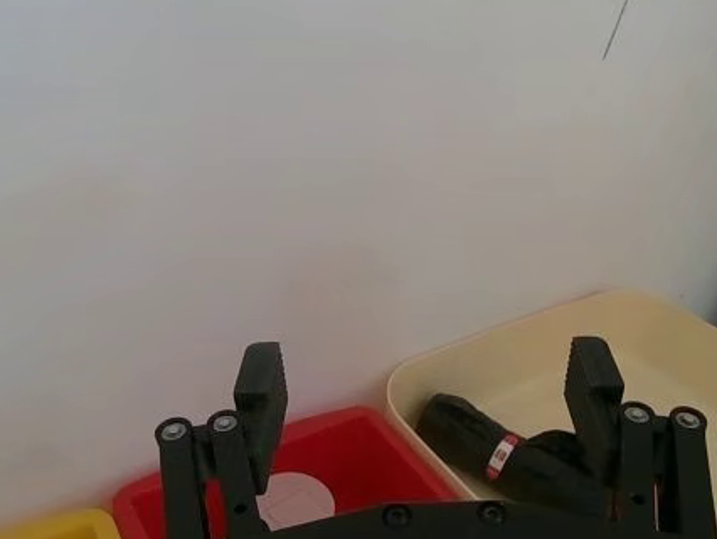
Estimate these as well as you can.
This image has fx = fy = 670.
[INFO] the spot at 148,384 rearward offset from the spot at 47,302: 5.8 cm.
[INFO] the spot at 663,255 rearward offset from the spot at 175,186: 42.6 cm.
[INFO] the spot at 278,208 rearward offset from the spot at 164,150: 5.9 cm.
[INFO] the spot at 485,83 distance from lens: 44.4 cm.
[INFO] line length the spot at 175,186 to the spot at 278,208: 6.5 cm.
[INFO] the spot at 148,384 / the spot at 485,83 distance: 28.5 cm.
